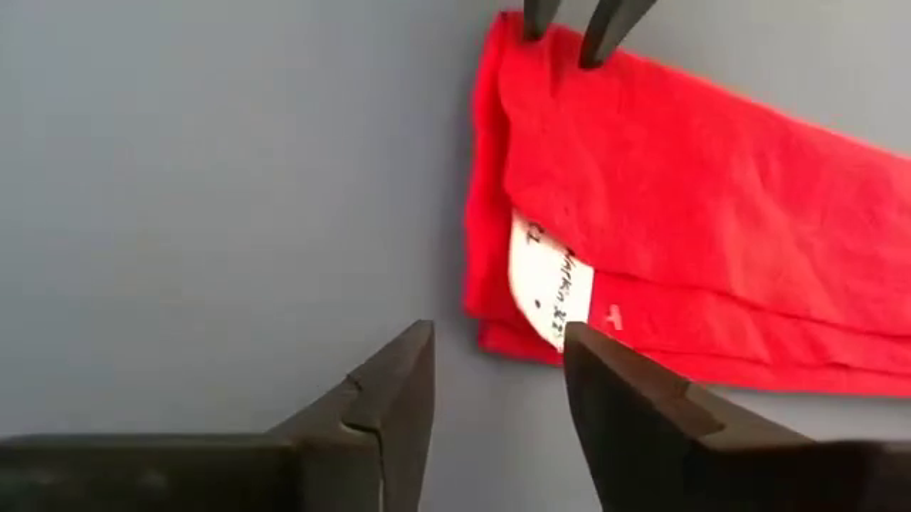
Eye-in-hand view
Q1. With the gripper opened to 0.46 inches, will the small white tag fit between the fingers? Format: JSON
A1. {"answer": false}

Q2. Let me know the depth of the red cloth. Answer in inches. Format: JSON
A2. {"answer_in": 6.3}

